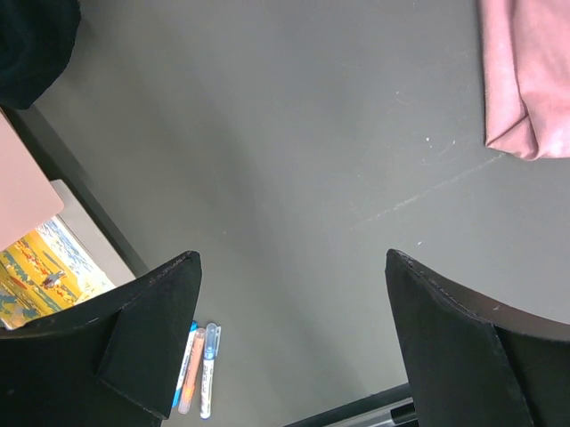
distance from fingertips to the pink cloth at [525, 31] (inches): 9.7
